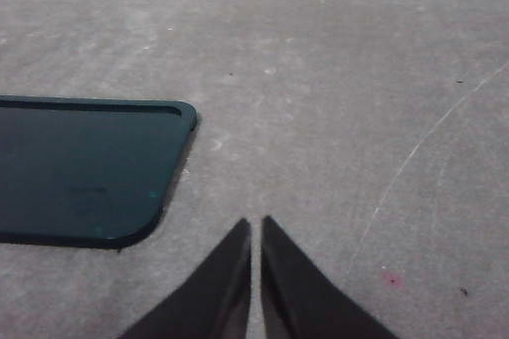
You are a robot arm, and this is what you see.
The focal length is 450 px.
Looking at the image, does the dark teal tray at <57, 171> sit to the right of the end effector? No.
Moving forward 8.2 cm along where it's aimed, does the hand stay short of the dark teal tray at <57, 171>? Yes.
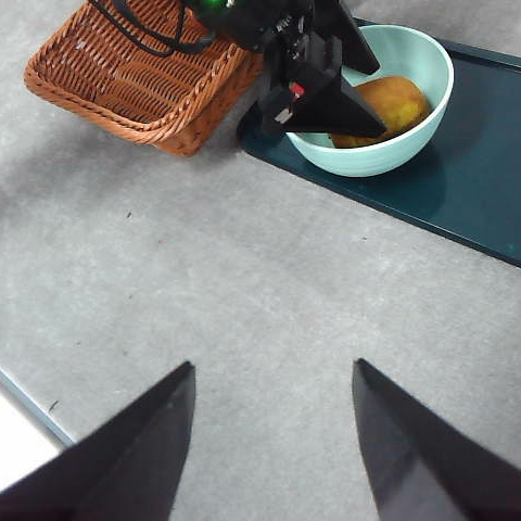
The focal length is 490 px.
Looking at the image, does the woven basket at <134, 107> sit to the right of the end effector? No.
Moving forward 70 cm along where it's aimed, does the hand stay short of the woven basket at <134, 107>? No.
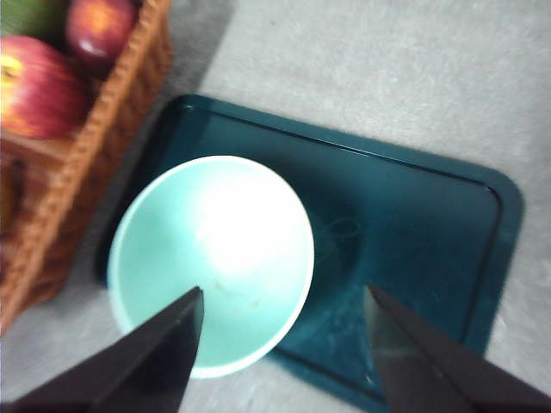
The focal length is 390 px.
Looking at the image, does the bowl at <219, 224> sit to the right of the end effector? No.
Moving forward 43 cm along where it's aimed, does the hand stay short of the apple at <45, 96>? No.
